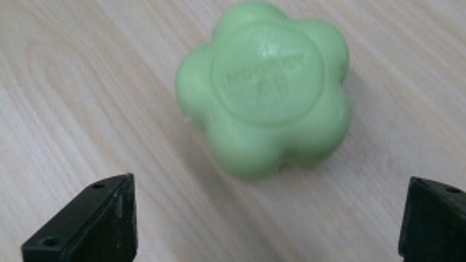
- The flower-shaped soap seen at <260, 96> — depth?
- approx. 118 mm
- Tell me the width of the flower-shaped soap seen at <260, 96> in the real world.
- approx. 57 mm
